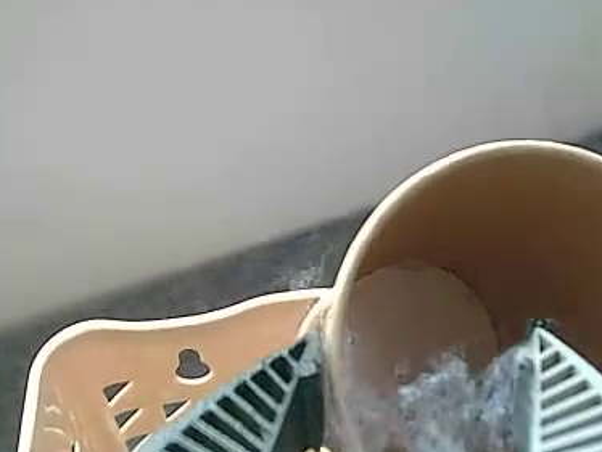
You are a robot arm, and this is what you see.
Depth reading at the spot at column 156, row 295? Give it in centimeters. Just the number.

42.9

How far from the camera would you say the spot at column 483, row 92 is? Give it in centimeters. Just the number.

45.0

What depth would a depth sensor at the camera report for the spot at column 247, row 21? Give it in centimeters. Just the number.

35.3

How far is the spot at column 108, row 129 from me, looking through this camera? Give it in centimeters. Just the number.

36.2

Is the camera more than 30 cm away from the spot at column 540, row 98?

Yep

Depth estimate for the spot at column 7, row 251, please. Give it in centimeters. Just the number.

38.4

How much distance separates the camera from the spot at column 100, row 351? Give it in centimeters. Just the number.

21.6

